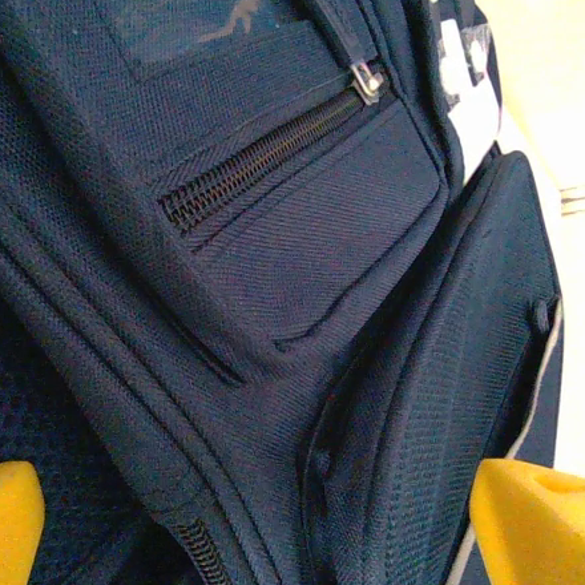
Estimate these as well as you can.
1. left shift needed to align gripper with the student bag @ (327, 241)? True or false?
false
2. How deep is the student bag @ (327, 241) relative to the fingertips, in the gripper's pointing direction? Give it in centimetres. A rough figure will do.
5 cm
